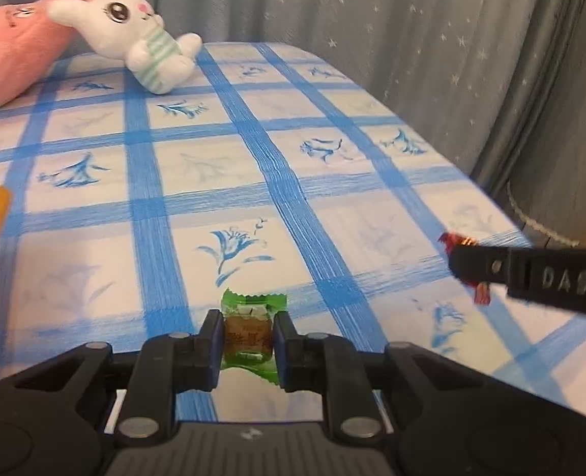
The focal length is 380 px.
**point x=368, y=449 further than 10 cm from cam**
no

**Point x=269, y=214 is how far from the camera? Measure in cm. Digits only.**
30.0

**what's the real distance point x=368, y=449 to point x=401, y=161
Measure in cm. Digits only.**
37.3

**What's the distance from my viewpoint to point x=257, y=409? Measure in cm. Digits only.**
18.9

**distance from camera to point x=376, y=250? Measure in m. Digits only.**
0.293

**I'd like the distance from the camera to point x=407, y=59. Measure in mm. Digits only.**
927

